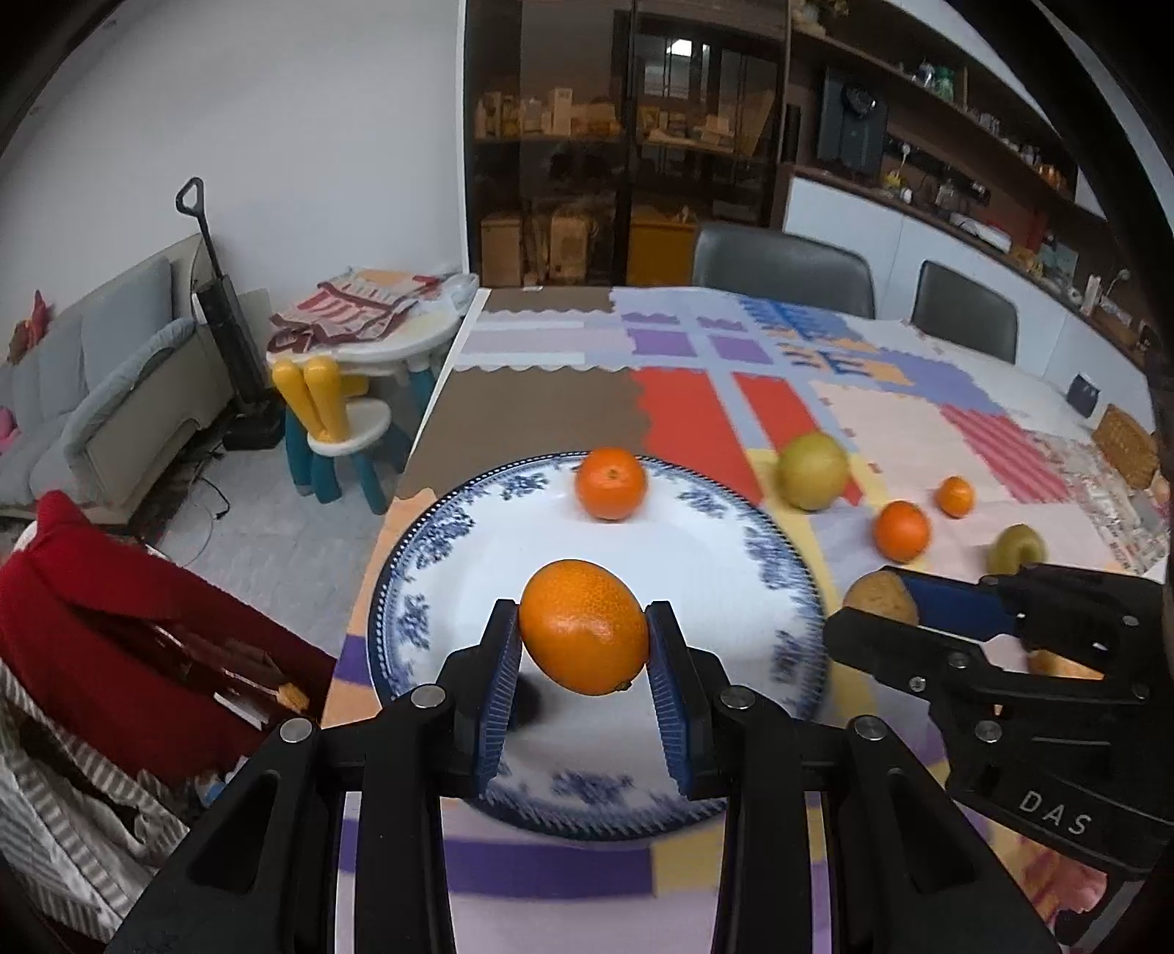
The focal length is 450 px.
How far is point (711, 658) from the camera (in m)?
0.091
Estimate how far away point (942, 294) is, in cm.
70.0
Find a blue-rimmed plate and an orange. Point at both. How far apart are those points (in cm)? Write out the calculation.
Blue-rimmed plate: at (585, 773), depth ≈ 14.7 cm
Orange: at (585, 630), depth ≈ 10.3 cm
Gap in the image plane ≈ 7.2 cm
Depth gap = 14.7 - 10.3 = 4.4 cm
Distance = √(gap in the image plane² + depth gap²) = √(7.2² + 4.4²) = 8.4 cm
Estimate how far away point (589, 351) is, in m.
0.424
